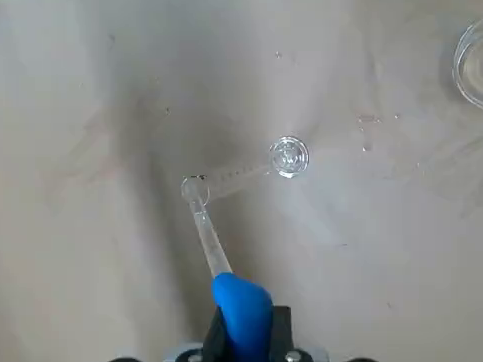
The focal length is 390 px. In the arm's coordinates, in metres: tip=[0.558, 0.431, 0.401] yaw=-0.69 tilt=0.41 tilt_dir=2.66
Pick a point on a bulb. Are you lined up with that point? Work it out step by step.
Bulb: pixel (243, 318)
Spot straight below the gripper: (387, 173)
Gap right in the image ≈ 0.006 m (measured in the arm's xy plane; from this camera angle, the point appears left of the landing spot)
Gap up in the image ≈ 0.014 m (measured in the arm's xy plane; from this camera angle, the point appears below the landing spot)
Image right, in the arm's axes = (cos(yaw), sin(yaw)) = (cos(-0.69), sin(-0.69)) = (0.771, -0.637)
Image up, in the arm's axes = (-sin(yaw), cos(yaw)) = (0.637, 0.771)
Move = gap right · image right + gap up · image up = 0.006 · (0.771, -0.637) + 0.014 · (0.637, 0.771) = (0.014, 0.007) m
Target = tip + move = (0.558, 0.431) + (0.014, 0.007) = (0.572, 0.438) m
Distance to move = √(0.014² + 0.007²) = 0.016 m
Lined up (within 0.02 m)? 0.016 < 0.02, so yes
